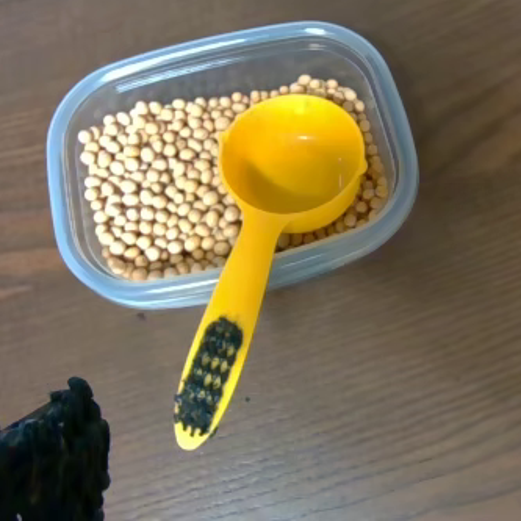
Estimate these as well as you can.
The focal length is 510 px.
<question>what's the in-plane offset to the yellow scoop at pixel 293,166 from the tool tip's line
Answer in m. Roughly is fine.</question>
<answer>Left: 0.02 m and up: 0.00 m.</answer>
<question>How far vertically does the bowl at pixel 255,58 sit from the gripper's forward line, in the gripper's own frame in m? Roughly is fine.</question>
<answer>Up: 0.05 m.</answer>
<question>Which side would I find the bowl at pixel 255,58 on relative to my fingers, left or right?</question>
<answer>Left.</answer>
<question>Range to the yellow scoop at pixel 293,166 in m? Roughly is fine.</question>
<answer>0.24 m.</answer>
